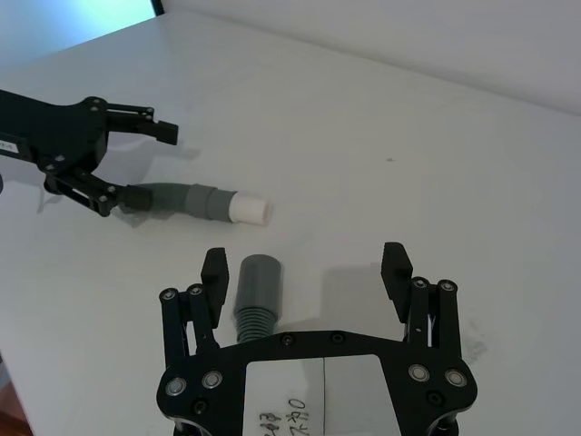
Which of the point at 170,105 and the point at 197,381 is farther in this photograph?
the point at 170,105

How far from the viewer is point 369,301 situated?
0.765ft

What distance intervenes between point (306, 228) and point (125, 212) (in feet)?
0.50

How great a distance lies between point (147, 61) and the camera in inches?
18.57

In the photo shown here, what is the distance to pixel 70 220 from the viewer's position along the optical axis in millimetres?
295

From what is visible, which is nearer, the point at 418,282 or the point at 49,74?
the point at 418,282

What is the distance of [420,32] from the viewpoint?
1.258ft

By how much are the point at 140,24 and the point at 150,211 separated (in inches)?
16.29

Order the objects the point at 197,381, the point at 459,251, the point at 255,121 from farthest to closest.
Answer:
the point at 255,121 → the point at 459,251 → the point at 197,381

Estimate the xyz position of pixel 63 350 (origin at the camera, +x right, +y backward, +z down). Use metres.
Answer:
(-0.147, -0.226, 0.085)

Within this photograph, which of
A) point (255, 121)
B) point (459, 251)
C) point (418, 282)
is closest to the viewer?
point (418, 282)

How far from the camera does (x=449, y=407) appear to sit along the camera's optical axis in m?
0.10

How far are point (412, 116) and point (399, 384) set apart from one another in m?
0.30

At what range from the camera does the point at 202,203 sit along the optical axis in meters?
0.27

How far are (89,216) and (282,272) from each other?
6.83 inches

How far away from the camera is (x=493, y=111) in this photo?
344mm

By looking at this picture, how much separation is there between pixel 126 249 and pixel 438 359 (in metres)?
0.24

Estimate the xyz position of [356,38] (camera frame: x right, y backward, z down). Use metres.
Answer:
(0.078, -0.433, -0.219)

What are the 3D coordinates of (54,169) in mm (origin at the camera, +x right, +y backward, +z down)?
(-160, -237, -32)

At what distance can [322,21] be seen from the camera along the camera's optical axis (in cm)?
44.3

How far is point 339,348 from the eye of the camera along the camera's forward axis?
0.369ft

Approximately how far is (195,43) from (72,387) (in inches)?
17.63

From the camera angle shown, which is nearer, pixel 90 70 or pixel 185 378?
pixel 185 378
